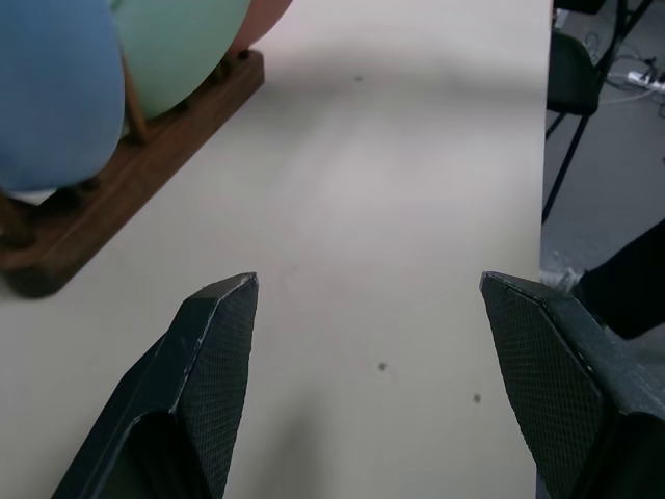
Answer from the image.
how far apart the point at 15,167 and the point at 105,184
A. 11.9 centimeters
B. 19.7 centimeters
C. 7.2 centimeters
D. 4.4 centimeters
D. 4.4 centimeters
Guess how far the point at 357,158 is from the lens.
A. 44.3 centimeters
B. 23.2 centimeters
B. 23.2 centimeters
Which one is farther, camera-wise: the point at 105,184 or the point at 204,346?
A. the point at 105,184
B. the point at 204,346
A. the point at 105,184
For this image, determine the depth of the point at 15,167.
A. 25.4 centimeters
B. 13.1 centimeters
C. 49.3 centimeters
B. 13.1 centimeters
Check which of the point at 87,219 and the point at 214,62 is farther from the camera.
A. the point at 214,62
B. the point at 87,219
A. the point at 214,62
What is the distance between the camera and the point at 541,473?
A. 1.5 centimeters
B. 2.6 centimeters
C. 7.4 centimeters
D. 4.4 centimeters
C. 7.4 centimeters
